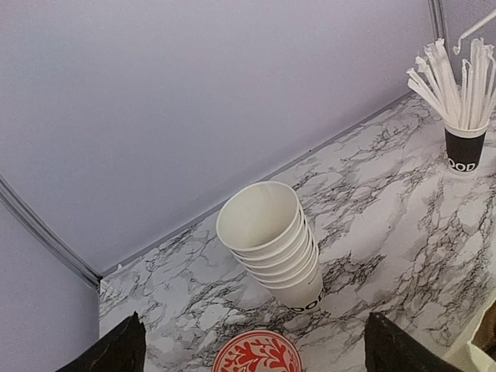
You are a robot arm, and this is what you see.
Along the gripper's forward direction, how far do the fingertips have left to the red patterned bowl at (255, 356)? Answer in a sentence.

In the gripper's forward direction, the gap from the tips to the red patterned bowl at (255, 356) measures 5.7 inches.

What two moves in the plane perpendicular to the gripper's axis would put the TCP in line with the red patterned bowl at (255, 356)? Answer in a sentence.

The alignment correction needed for the red patterned bowl at (255, 356) in the gripper's frame is 0.1 inches right and 10.1 inches down.

